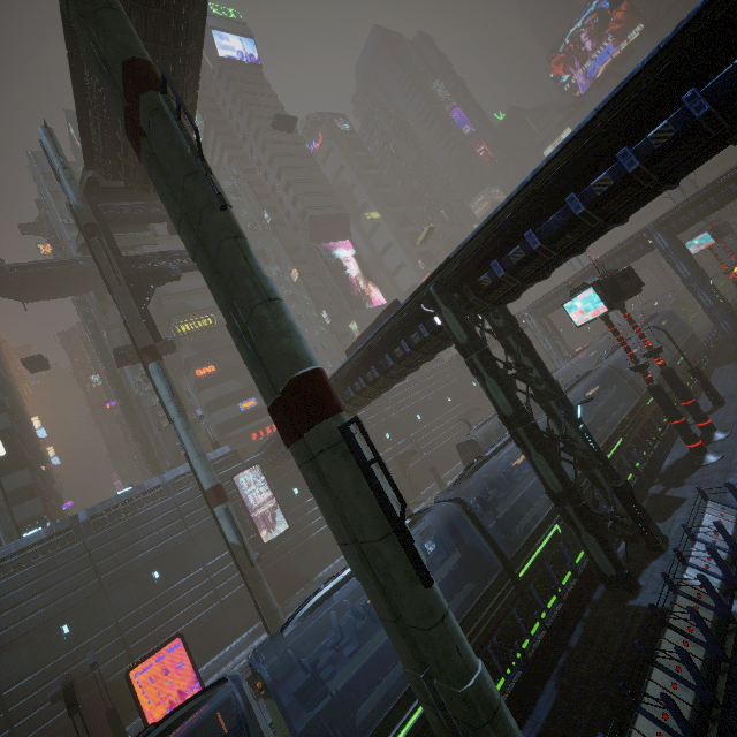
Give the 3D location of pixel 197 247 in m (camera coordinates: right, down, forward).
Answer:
(-4.35, -3.09, 9.37)

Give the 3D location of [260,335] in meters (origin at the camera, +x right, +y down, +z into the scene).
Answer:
(-2.37, -0.72, 8.11)

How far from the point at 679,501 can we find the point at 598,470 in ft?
13.8

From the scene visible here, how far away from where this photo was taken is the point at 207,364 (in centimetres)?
4531

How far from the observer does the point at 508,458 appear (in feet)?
59.4

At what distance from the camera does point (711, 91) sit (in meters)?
7.26

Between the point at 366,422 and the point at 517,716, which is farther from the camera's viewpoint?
the point at 366,422

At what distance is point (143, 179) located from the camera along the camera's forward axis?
2180 cm

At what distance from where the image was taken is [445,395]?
49.2m

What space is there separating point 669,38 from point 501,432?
23141 millimetres

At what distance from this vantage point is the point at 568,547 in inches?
595

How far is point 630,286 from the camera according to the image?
18750 millimetres

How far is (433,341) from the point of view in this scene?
14836 mm

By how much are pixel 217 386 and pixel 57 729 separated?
2992cm

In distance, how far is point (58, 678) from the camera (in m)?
22.6

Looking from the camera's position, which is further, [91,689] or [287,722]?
[91,689]

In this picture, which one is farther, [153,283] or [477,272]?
[153,283]

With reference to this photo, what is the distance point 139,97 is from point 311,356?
25.1ft

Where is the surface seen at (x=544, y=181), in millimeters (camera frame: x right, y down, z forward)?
(4918, -5241, 10320)

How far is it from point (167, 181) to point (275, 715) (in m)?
14.1

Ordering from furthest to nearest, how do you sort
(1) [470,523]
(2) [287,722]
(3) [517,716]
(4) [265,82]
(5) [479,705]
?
1. (4) [265,82]
2. (1) [470,523]
3. (3) [517,716]
4. (2) [287,722]
5. (5) [479,705]

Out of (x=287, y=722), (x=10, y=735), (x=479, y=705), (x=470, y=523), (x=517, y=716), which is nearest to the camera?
(x=479, y=705)

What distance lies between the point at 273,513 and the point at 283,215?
5424 centimetres
